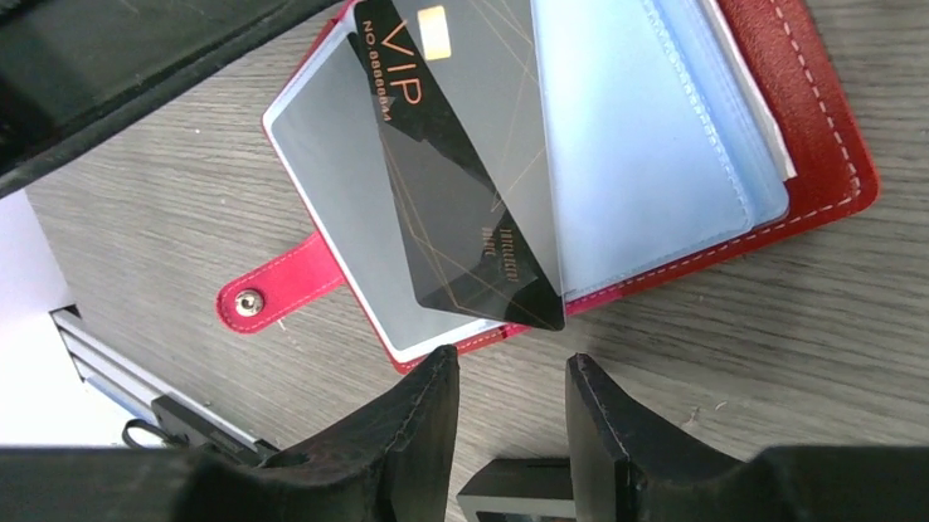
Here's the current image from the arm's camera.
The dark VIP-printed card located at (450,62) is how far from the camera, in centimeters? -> 13.0 centimetres.
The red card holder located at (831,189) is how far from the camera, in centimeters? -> 9.8 centimetres.
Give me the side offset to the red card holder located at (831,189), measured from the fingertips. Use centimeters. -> Right by 5.9 centimetres.
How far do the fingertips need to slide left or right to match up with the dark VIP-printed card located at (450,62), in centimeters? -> Left by 1.4 centimetres.
